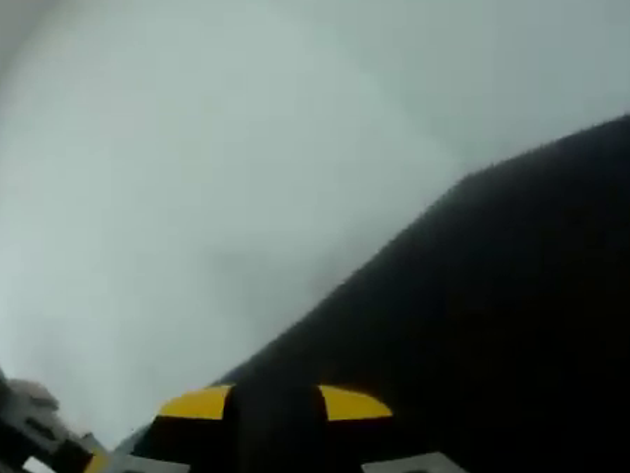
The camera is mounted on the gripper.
Depth reading at the surface at column 75, row 320?
=> 66.7 cm
camera to the surface at column 380, row 202 distance pls
=> 60.3 cm
What's the camera's distance to the surface at column 56, row 265?
=> 66.3 cm
